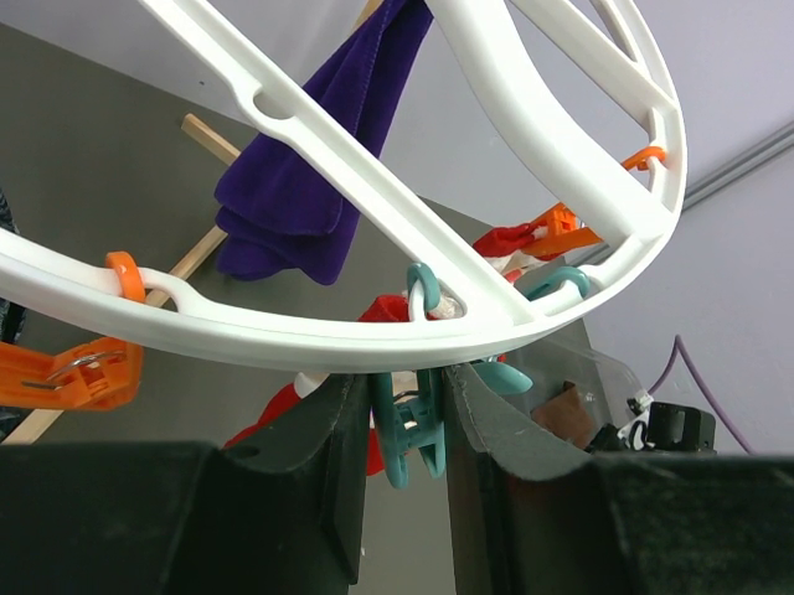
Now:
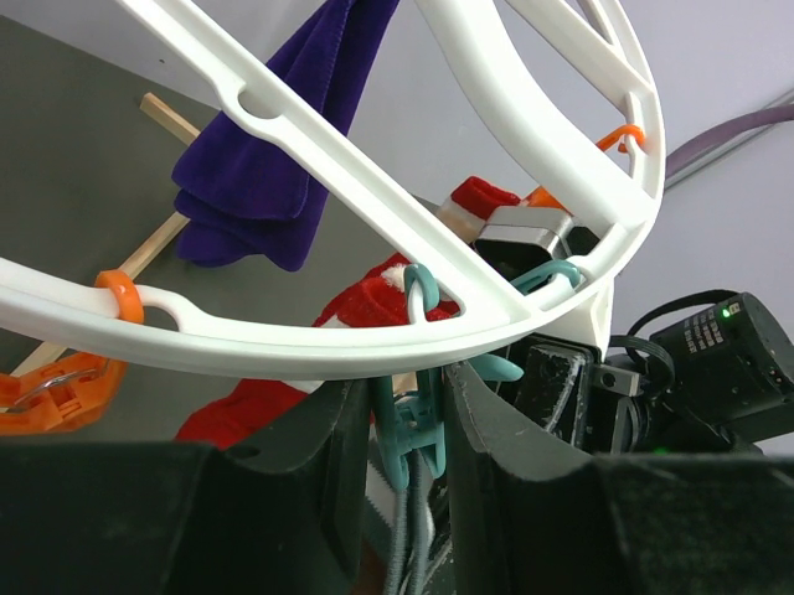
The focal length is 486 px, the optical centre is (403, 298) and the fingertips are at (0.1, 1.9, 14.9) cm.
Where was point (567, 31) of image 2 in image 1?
[587, 46]
